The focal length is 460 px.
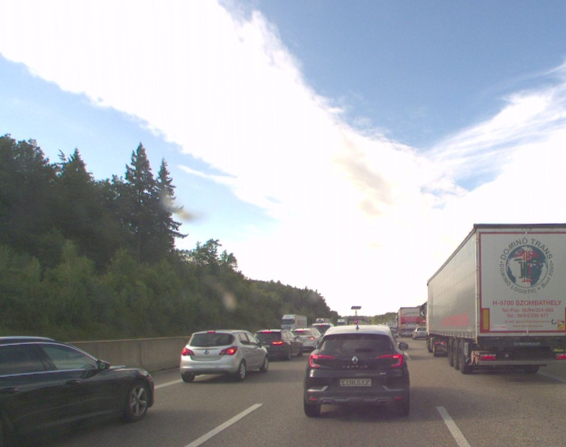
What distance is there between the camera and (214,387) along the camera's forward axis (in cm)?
1209

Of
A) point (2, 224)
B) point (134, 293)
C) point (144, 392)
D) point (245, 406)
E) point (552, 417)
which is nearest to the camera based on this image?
point (552, 417)

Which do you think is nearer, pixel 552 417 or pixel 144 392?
pixel 552 417

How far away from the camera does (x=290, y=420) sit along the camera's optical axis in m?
7.17

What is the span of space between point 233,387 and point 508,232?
8.00 metres

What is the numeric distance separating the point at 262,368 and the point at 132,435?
28.6ft

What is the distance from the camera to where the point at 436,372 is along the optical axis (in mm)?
13452

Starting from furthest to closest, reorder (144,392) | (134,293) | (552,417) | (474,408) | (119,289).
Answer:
(134,293)
(119,289)
(144,392)
(474,408)
(552,417)

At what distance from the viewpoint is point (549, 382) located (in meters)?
9.96

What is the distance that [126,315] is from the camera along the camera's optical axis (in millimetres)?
58306

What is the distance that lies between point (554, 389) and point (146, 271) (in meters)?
70.4

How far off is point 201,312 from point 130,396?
230ft

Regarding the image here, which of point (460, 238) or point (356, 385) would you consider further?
point (460, 238)

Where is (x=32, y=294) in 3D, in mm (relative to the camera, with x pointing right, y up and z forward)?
(-21281, -6684, 45767)

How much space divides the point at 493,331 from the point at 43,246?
263 feet

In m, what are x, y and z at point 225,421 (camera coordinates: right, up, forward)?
(-0.94, -3.16, 7.36)

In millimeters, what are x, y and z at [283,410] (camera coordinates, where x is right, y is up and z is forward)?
(-25, -3300, 8000)

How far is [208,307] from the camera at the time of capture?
78714mm

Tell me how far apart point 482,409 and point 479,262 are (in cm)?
437

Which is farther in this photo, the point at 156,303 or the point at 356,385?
the point at 156,303

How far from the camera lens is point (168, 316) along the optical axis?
66459mm

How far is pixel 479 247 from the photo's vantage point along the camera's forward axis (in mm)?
10523

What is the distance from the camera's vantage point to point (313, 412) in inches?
282
